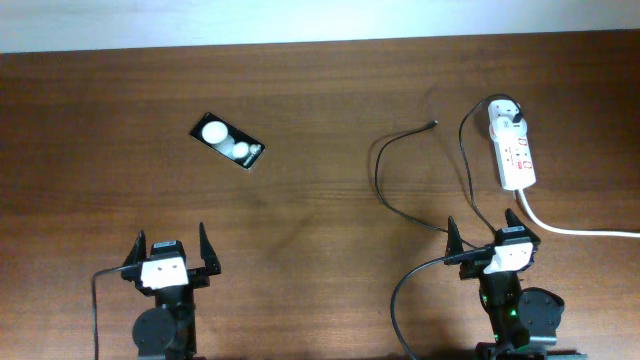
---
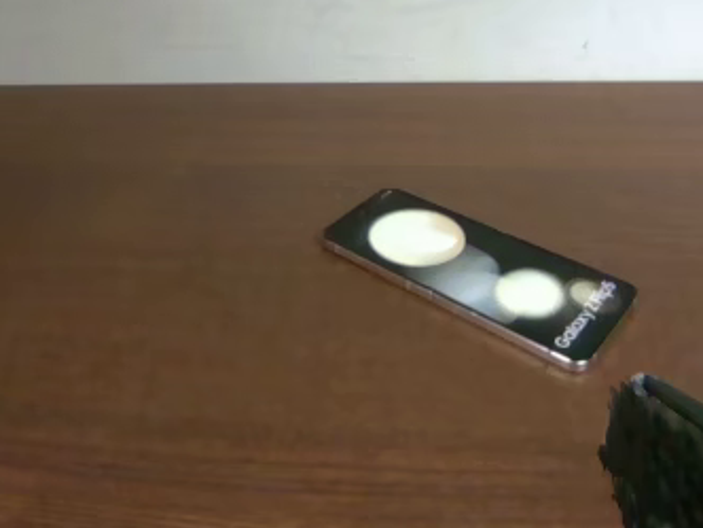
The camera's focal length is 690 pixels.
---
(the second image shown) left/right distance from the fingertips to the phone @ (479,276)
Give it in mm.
97 millimetres right
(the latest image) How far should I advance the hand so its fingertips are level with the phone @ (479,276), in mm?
About 241 millimetres
